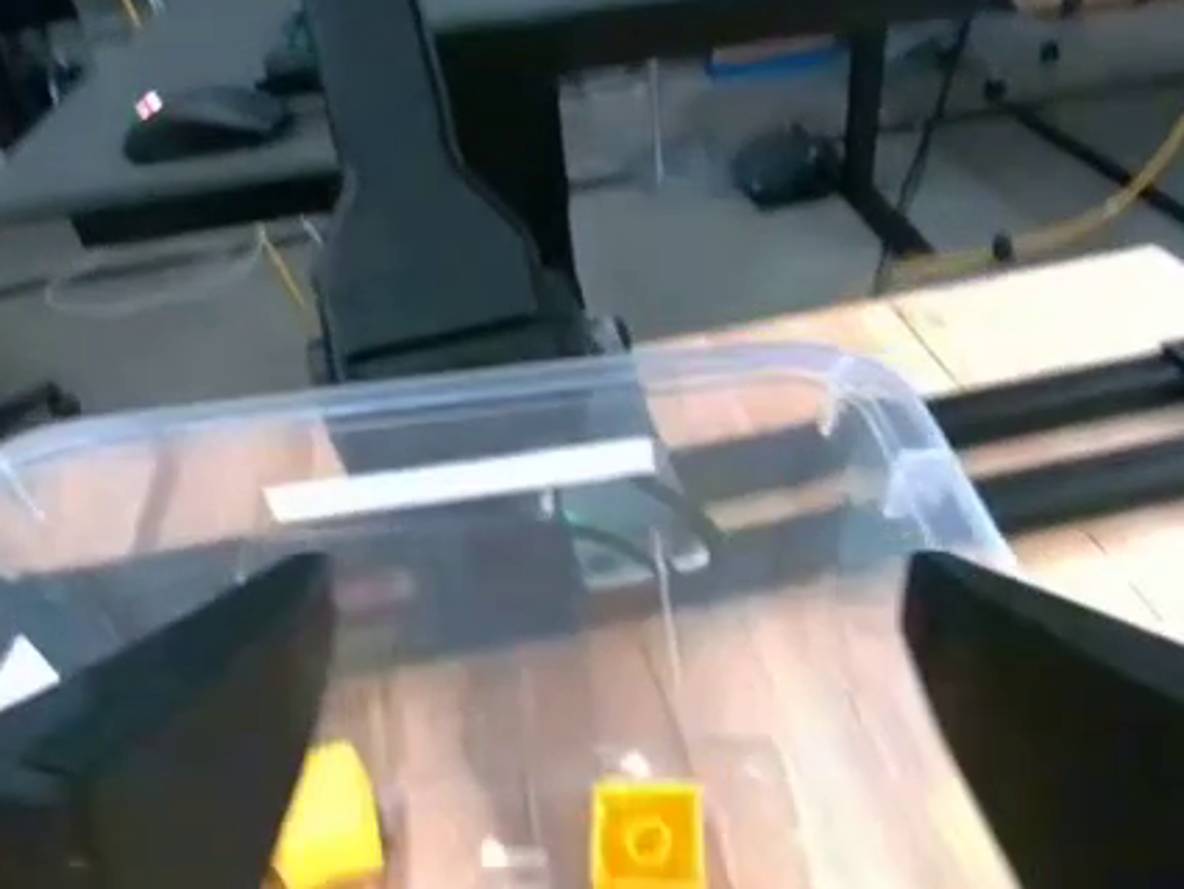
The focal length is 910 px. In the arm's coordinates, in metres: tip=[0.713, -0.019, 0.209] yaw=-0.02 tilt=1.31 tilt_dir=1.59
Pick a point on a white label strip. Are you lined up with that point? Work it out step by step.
White label strip: pixel (622, 458)
Where the gripper would land, going straight down: below the image
Error right in the image ≈ 0.002 m
Error up in the image ≈ 0.120 m
Image right, in the arm's axes = (cos(yaw), sin(yaw)) = (cos(-0.02), sin(-0.02)) = (1.000, -0.020)
Image up, in the arm's axes = (-sin(yaw), cos(yaw)) = (0.020, 1.000)
Move = error right · image right + error up · image up = 0.002 · (1.000, -0.020) + 0.120 · (0.020, 1.000) = (0.004, 0.120) m
New position = tip + move = (0.713, -0.019) + (0.004, 0.120) = (0.717, 0.101) m
Length of the move = √(0.004² + 0.120²) = 0.120 m
Lined up (within 0.02 m)? 0.120 ≥ 0.02, so no
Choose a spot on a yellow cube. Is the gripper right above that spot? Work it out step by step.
Yellow cube: pixel (647, 831)
Where the gripper would land, going straight down: below the image
Error right in the image ≈ -0.002 m
Error up in the image ≈ 0.074 m
Image right, in the arm's axes = (cos(yaw), sin(yaw)) = (cos(-0.02), sin(-0.02)) = (1.000, -0.020)
Image up, in the arm's axes = (-sin(yaw), cos(yaw)) = (0.020, 1.000)
Move = error right · image right + error up · image up = -0.002 · (1.000, -0.020) + 0.074 · (0.020, 1.000) = (-0.001, 0.074) m
New position = tip + move = (0.713, -0.019) + (-0.001, 0.074) = (0.712, 0.055) m
Length of the move = √((-0.001)² + 0.074²) = 0.074 m
Lined up (within 0.02 m)? 0.074 ≥ 0.02, so no
